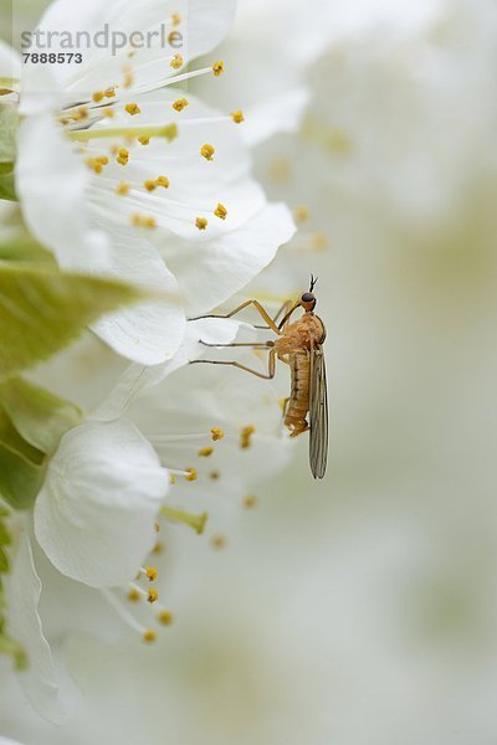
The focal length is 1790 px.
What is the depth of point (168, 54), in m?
0.089
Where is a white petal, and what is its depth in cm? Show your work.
Position in the image: (96, 243)
Opposite edges: (21, 124), (170, 355)
Apparent span = √((170 − 21)² + (355 − 124)²) = 275 px
Physical span ≈ 1.1 cm
Depth = focal length × physical span ÷ apparent span = 1790 × 1.1 ÷ 275 = 7.2 cm
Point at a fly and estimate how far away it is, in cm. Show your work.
Position in the image: (301, 368)
Opposite edges: (256, 301), (323, 474)
Apparent span = √((323 − 256)² + (474 − 301)²) = 186 px
Physical span ≈ 1.0 cm
Depth = focal length × physical span ÷ apparent span = 1790 × 1.0 ÷ 186 = 9.6 cm
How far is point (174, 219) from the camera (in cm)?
8.9
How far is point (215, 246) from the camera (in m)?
0.089
